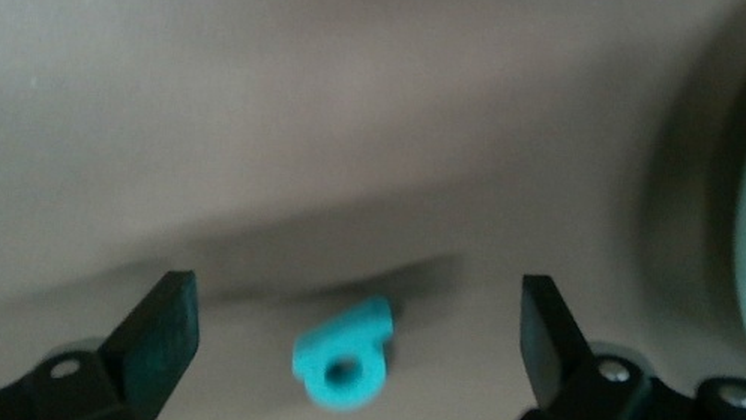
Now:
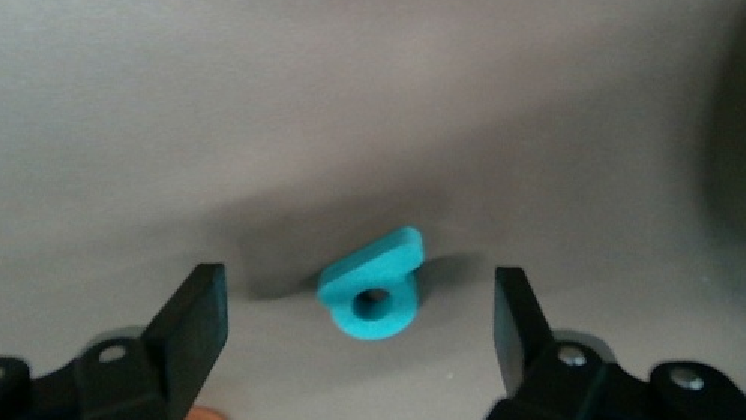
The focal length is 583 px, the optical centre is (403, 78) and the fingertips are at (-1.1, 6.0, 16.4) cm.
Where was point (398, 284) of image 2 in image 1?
[367, 352]
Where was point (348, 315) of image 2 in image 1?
[320, 383]
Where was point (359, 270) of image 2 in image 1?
[331, 338]
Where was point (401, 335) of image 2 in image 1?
[369, 405]
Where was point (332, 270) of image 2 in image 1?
[304, 337]
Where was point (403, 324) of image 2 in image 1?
[371, 394]
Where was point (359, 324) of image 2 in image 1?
[329, 394]
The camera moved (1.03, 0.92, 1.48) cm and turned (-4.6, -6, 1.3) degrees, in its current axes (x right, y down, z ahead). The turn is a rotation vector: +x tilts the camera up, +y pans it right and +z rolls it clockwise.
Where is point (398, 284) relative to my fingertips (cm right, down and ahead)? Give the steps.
Match in image 1: (367, 352)
Lens distortion: small
With the camera's turn undone = (367, 352) rotated by (4.6, 6, -1.3) degrees = (434, 297)
Disparity in x = 434 - 398 = 36 px
Pixels from centre = 434 - 403 = 31 px
Depth = (focal length * move right - pixels from centre * move ahead) / disparity = (583 * 1.03 - 31 * 1.48) / 36 = (600.49 - 45.88) / 36 = 554.61 / 36 = 15.4 cm
Right of the camera = (x - centre x) * depth / focal length = (398 - 403) * 15.4 / 583 = -0.1 cm
Down from the camera = (y - centre y) * depth / focal length = (284 - 78) * 15.4 / 583 = 5.4 cm
Offset = (right, down, depth) - fingertips = (-0.1, 5.4, 15.4) - (-1.1, 6.0, 16.4) = (1.0, -0.6, -1.0) cm
Between the fingers? yes
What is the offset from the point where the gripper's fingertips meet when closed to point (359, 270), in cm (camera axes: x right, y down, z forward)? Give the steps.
Match in image 1: (331, 338)
Lens distortion: small
With the camera's turn undone = (331, 338) rotated by (4.6, 6, -1.3) degrees = (399, 283)
Disparity in x = 399 - 359 = 40 px
Pixels from centre = 399 - 403 = -4 px
Depth = (focal length * move right - pixels from centre * move ahead) / disparity = (583 * 1.03 - (-4) * 1.48) / 40 = (600.49 - (-5.92)) / 40 = 606.41 / 40 = 15.2 cm
Right of the camera = (x - centre x) * depth / focal length = (359 - 403) * 15.2 / 583 = -1.1 cm
Down from the camera = (y - centre y) * depth / focal length = (270 - 78) * 15.2 / 583 = 5.0 cm
Offset = (right, down, depth) - fingertips = (-1.1, 5.0, 15.2) - (-1.1, 6.0, 16.4) = (0.0, -1.0, -1.2) cm
Between the fingers? maybe
